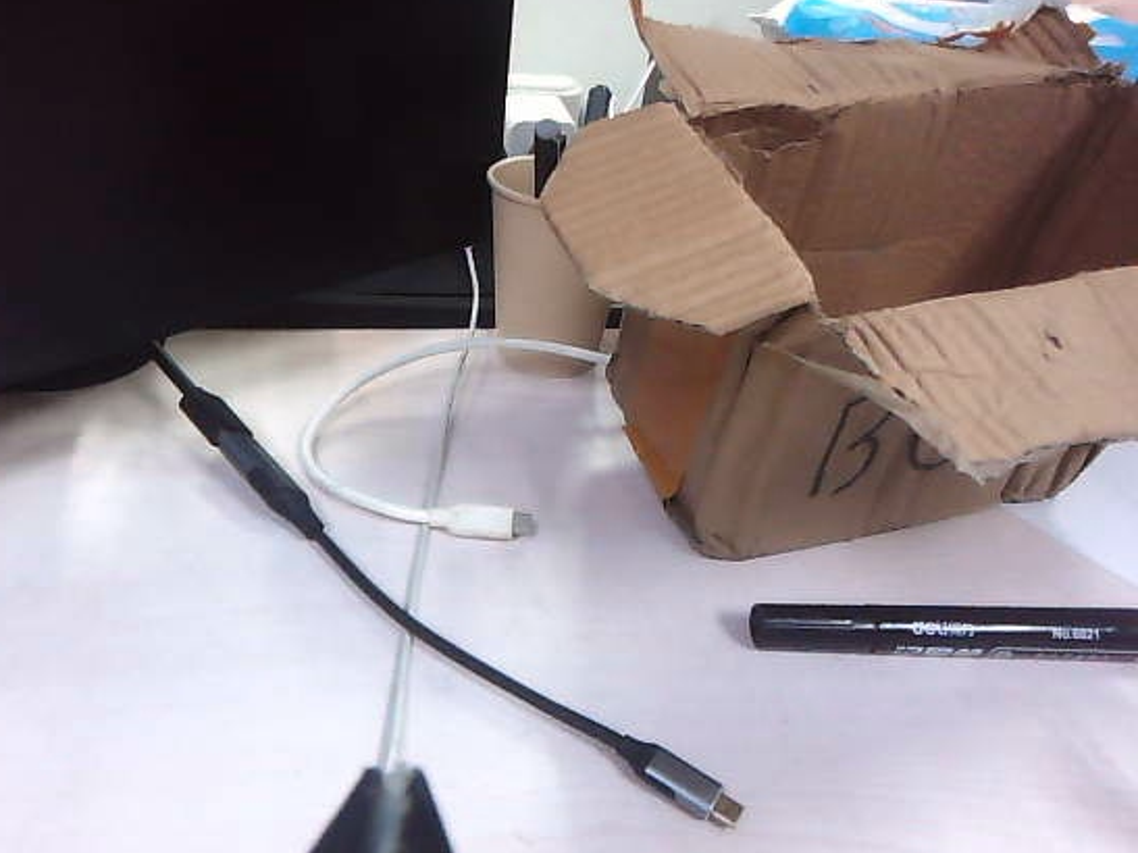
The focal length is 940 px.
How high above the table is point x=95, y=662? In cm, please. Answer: 0.0 cm
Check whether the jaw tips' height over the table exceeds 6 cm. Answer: yes
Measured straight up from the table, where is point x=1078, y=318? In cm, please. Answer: 12.2 cm
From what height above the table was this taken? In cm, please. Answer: 23.0 cm
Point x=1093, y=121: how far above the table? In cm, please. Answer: 14.7 cm
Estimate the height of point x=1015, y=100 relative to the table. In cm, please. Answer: 15.4 cm
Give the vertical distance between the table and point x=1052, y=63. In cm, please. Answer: 16.5 cm
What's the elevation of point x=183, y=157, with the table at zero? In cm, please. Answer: 12.3 cm
